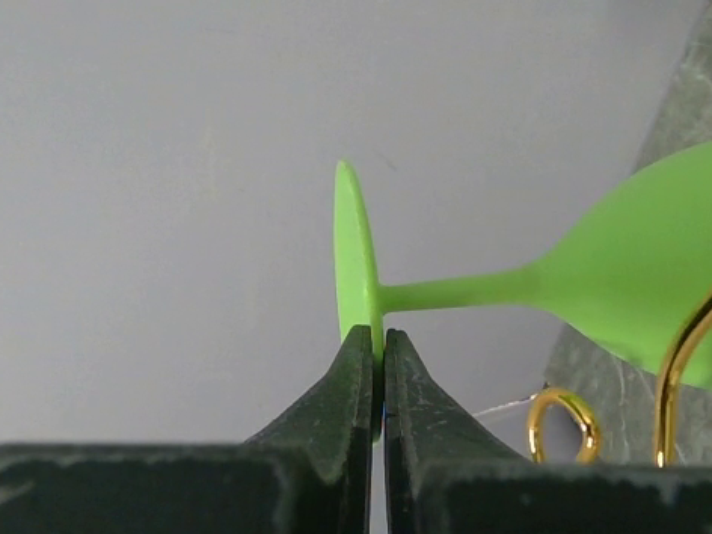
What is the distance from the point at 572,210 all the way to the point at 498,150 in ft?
0.344

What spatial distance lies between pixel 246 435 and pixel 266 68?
0.319 meters

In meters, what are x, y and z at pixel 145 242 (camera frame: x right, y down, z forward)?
(-0.128, -0.015, 0.366)

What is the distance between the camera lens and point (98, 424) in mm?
447

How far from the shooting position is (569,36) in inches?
14.44

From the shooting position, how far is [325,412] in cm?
9.2

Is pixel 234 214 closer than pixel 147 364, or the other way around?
pixel 234 214

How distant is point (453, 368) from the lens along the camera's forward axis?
561 millimetres

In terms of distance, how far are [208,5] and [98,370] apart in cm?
25.7

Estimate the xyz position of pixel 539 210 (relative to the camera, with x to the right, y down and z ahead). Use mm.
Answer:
(145, -45, 459)

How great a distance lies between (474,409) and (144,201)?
41.6 cm

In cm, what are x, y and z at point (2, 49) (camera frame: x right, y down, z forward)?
(-16.3, -10.1, 28.0)

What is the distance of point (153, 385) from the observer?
1.448 ft

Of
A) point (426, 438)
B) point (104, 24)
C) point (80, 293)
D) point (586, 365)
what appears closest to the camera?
point (426, 438)

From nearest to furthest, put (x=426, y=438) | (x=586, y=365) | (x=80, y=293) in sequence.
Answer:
1. (x=426, y=438)
2. (x=80, y=293)
3. (x=586, y=365)

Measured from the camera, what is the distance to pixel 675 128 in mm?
414

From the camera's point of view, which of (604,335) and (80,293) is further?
(80,293)

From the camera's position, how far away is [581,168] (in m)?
0.444

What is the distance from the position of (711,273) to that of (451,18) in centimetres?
25.2

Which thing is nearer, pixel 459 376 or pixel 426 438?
pixel 426 438

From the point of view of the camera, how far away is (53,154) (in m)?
0.316

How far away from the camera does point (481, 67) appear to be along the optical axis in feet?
1.188

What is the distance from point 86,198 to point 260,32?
0.438 ft
